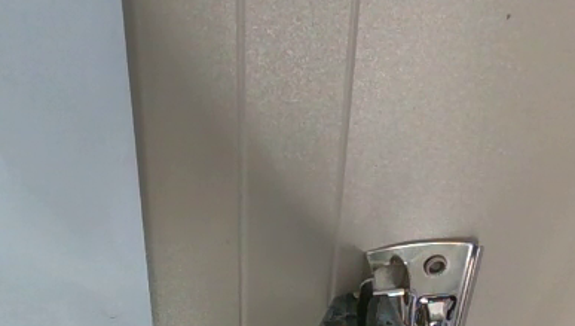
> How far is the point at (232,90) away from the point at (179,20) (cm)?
1.5 cm.
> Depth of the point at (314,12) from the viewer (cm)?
11.3 cm.
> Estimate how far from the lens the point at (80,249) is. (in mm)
122 mm.
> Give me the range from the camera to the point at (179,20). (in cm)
10.7 cm.
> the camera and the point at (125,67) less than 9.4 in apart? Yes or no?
Yes.
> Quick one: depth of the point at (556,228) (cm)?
15.3 cm.
